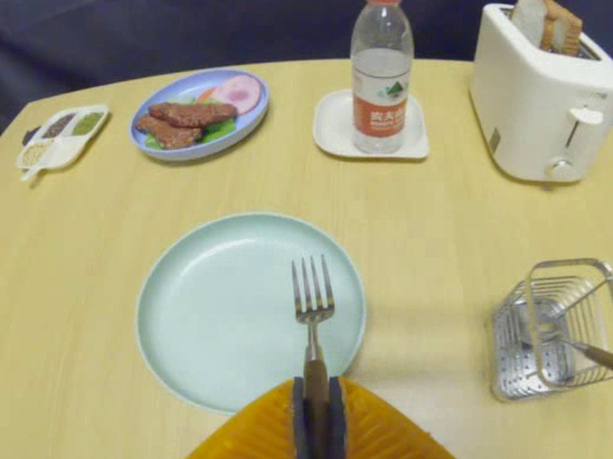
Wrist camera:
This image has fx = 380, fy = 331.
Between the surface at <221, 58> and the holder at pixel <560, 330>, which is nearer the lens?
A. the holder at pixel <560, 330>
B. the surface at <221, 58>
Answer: A.
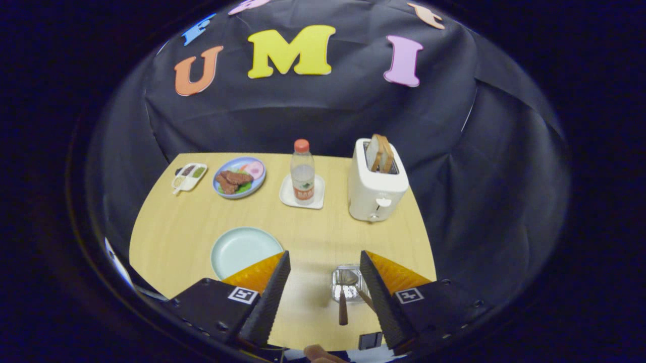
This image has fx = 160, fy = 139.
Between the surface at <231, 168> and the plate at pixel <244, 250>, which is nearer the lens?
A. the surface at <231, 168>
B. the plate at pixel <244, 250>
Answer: B.
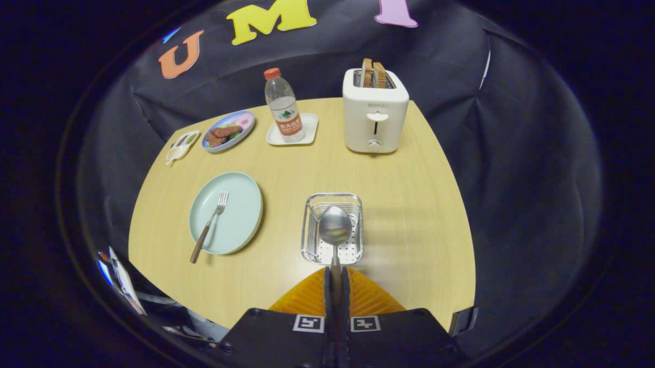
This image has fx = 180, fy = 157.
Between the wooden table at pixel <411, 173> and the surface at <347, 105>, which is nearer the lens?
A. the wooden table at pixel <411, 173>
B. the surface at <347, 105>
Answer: B.
